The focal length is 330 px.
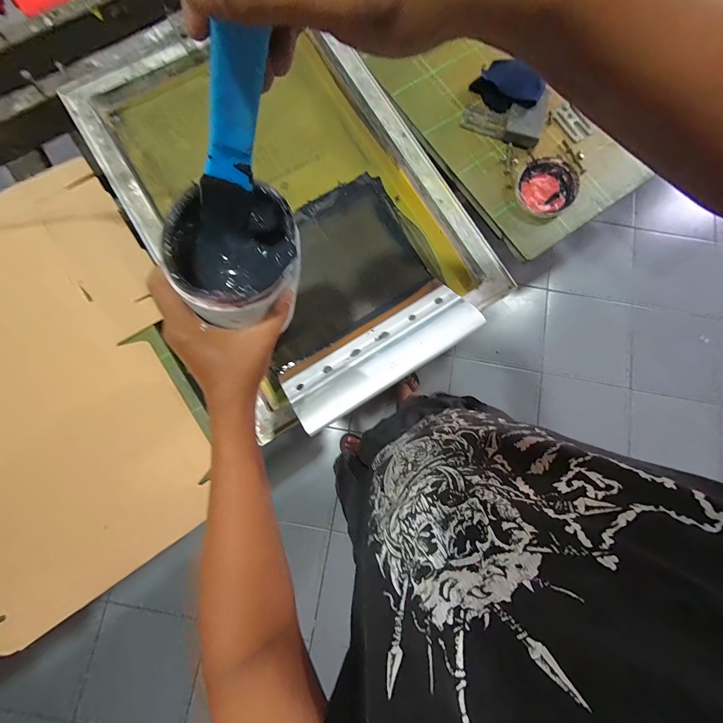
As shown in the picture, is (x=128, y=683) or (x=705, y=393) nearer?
(x=128, y=683)

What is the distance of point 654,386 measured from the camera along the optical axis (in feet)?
5.680

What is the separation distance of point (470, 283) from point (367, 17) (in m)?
0.464

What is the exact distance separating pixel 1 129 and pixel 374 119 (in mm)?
615

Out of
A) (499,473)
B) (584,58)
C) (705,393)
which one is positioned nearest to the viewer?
(584,58)

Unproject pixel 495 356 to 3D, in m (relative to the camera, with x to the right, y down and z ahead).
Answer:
(0.603, -0.024, 1.477)

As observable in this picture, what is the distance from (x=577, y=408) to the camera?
143.7cm

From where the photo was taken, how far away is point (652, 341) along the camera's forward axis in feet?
5.359

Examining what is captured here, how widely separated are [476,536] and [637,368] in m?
2.037

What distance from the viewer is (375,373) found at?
458 mm

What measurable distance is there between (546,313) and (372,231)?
128.0 centimetres

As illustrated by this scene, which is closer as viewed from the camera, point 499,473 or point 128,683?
point 499,473

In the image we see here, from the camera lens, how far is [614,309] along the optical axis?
66.54 inches

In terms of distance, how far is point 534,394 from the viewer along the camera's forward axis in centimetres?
146.9

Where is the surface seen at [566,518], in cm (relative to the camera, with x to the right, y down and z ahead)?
(14.1, 10.8, 22.5)

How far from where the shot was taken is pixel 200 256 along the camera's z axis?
254 millimetres

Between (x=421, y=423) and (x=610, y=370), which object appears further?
(x=610, y=370)

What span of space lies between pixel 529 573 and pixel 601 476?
90mm

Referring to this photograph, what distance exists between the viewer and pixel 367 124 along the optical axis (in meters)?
0.576

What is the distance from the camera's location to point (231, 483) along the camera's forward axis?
29.9 cm

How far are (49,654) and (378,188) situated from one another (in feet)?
5.979

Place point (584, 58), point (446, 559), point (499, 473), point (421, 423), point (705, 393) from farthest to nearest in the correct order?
point (705, 393)
point (421, 423)
point (499, 473)
point (446, 559)
point (584, 58)

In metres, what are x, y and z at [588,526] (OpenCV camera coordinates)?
(0.145, 0.105, 0.209)
